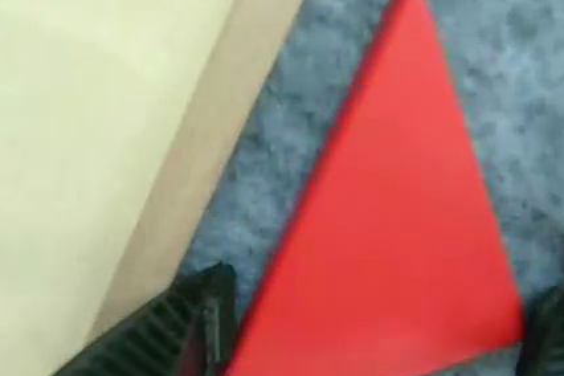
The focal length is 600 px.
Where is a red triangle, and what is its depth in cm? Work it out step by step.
Location: (388, 287)
Opposite edges: (295, 214), (522, 317)
Size in pixels = √((522 - 295)² + (317 - 214)²) = 249 px
True size ≈ 4.7 cm
Depth = focal length × true size / size in pixels = 600 × 4.7 / 249 = 11.3 cm
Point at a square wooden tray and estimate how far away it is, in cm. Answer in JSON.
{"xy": [58, 29], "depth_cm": 10.3}
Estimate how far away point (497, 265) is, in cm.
10.8
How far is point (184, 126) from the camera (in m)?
0.099
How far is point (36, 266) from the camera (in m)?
0.114
